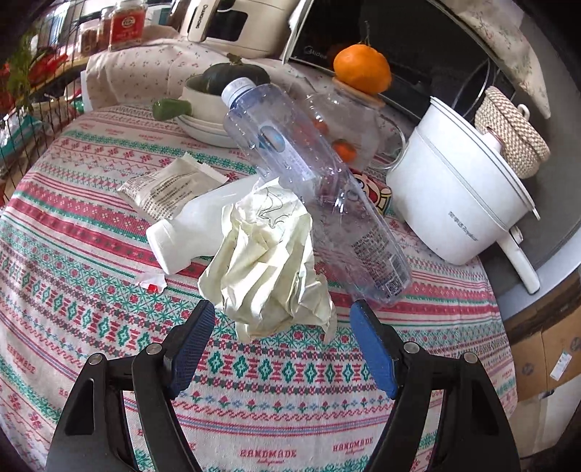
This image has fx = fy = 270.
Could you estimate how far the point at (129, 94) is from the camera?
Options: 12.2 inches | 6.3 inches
12.2 inches
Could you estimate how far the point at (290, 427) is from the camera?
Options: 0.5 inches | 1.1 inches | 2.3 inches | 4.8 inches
4.8 inches
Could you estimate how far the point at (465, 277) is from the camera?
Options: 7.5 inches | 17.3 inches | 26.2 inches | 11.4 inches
11.4 inches
